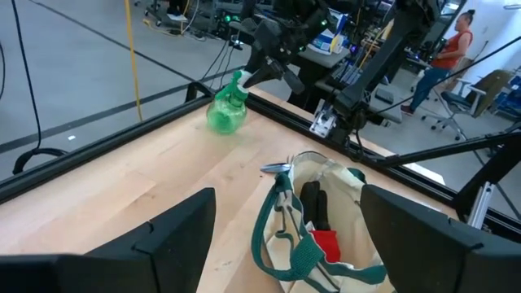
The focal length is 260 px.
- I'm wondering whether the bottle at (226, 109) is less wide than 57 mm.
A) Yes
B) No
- B)
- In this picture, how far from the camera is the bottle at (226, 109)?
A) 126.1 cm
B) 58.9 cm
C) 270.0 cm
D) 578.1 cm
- B)
